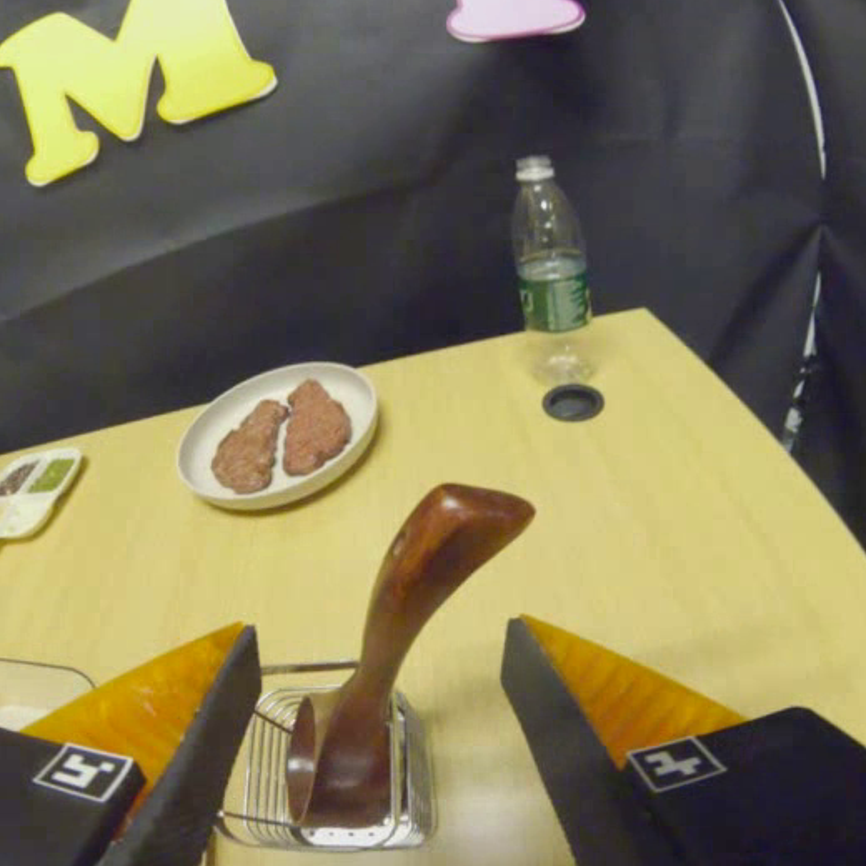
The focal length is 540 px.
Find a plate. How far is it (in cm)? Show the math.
Location: (273, 385)
Opposite edges: (178, 471), (377, 404)
Span in the image = sqrt((377 - 178)^2 + (471 - 404)^2) = 210 px
Actual span: about 19.7 cm
Depth = focal length * actual span / span in the image = 540 * 19.7 / 210 = 50.7 cm
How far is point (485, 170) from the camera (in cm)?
54.5
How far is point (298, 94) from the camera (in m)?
0.498
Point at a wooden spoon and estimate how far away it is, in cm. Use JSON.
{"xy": [340, 756], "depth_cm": 15.1}
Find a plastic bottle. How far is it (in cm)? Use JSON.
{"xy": [547, 227], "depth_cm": 36.8}
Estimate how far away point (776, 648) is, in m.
0.196
